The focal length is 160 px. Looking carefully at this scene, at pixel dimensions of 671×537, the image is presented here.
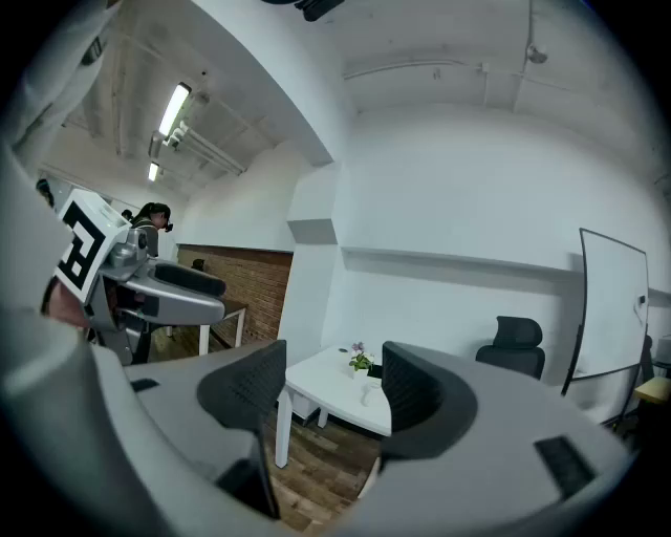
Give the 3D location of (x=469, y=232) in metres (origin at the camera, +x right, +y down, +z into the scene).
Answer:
(0.801, -0.197, 0.773)

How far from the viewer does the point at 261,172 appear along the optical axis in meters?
1.96

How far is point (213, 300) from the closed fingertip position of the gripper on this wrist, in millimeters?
108

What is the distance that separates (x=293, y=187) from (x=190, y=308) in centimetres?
175.2

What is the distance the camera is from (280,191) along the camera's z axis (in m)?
1.66

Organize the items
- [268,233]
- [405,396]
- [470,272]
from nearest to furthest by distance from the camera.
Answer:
[405,396], [470,272], [268,233]

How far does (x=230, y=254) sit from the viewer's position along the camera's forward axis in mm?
2129

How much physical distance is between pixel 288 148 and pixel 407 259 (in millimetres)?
2070

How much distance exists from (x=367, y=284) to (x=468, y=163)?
118.6 cm

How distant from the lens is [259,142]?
1.93 metres

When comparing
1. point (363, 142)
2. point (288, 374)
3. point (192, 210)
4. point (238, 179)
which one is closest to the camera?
point (288, 374)

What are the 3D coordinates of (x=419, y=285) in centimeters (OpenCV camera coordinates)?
(57.0, 14.0, 99.2)

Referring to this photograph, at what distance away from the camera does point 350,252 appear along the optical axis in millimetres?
1263

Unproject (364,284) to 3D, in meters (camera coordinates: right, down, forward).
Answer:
(0.215, 0.147, 1.166)

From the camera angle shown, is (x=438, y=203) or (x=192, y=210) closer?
(x=438, y=203)

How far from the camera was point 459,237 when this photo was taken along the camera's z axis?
2.611 feet

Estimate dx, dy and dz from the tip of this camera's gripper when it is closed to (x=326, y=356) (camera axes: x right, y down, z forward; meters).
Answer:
(-0.047, 0.490, 0.759)

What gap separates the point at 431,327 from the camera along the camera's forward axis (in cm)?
90.7

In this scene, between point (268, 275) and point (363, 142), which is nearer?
point (363, 142)

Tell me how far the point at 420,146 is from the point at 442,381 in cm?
152.7

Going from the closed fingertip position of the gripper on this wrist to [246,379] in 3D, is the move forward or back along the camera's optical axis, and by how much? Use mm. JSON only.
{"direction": "back", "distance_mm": 48}

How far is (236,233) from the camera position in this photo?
189.7 centimetres

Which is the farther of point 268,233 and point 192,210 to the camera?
point 192,210

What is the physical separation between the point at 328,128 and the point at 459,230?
3.849 feet

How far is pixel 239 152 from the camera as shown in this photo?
83.38 inches

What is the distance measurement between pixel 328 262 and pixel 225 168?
2476 mm

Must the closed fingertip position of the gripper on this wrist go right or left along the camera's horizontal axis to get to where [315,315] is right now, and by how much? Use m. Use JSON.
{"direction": "left", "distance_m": 0.140}
